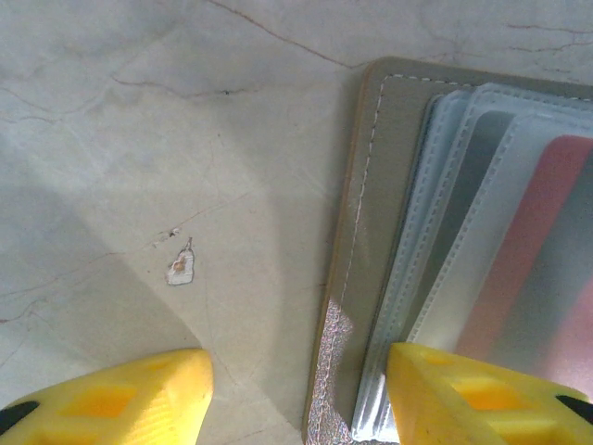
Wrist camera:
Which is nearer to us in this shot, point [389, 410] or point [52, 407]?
point [52, 407]

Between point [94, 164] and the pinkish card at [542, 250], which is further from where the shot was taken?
the pinkish card at [542, 250]

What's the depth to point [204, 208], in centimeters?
7.4 cm

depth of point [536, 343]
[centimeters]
9.9 cm

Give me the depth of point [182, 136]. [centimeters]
6.9 cm

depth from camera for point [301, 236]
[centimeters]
8.1 cm

